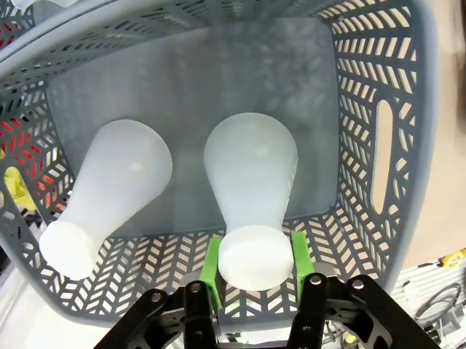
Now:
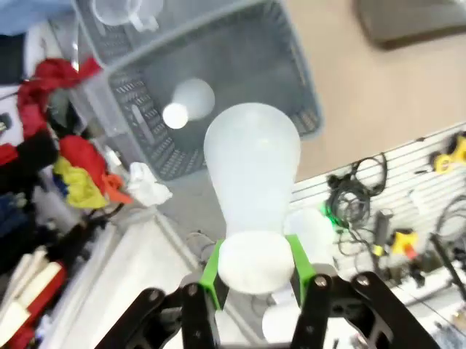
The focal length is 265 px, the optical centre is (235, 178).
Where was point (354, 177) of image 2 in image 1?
hidden
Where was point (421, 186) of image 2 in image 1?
[419, 277]
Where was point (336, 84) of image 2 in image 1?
hidden
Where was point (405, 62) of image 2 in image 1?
out of view
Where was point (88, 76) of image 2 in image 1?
hidden
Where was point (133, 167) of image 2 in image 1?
hidden
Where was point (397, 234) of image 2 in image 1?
hidden
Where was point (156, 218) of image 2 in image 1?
hidden
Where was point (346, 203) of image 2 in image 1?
hidden
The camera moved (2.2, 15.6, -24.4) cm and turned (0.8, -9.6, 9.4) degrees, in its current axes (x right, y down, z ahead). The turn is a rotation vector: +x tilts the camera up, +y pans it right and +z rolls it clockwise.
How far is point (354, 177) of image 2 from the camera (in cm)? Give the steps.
Match in image 1: hidden, so can't triangulate
Depth ~ 70.3 cm
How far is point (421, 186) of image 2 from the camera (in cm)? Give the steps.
Match in image 1: (419, 277)
Lens distortion: too large to triangulate
Depth ~ 70.1 cm
